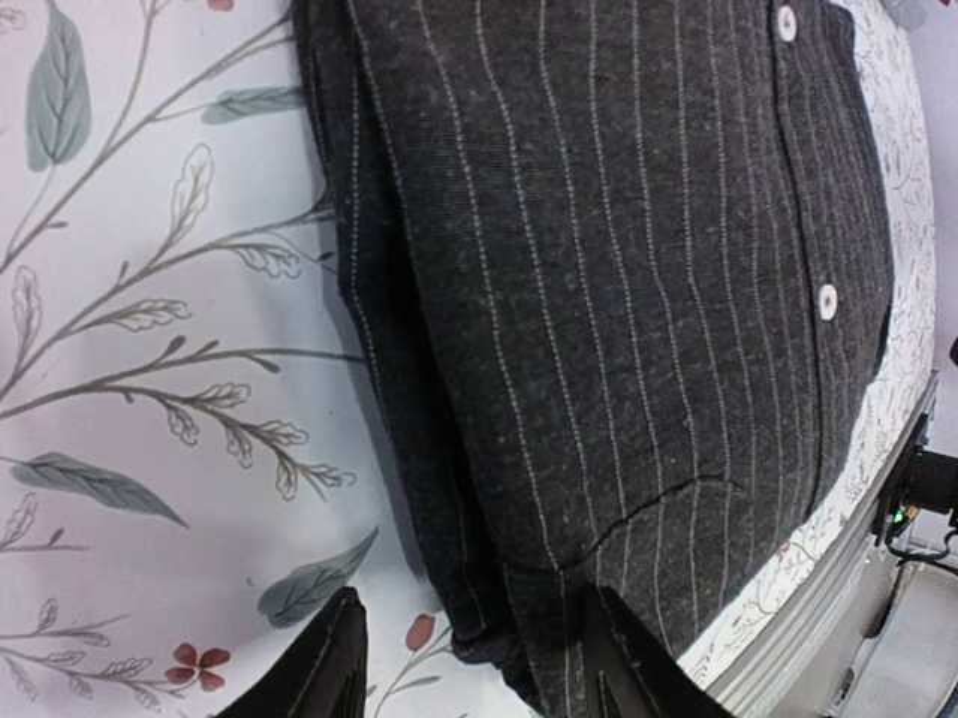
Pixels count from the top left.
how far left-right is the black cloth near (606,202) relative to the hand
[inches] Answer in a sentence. Compared with the fingertips, the black cloth near (606,202) sits off to the side by 1.0 in to the right.
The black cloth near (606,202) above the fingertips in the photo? Yes.
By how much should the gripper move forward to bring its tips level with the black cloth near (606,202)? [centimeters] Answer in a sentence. To be level with the black cloth near (606,202), the gripper must still advance 3.8 cm.
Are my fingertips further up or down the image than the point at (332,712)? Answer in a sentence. In the image, the fingertips appear further up.
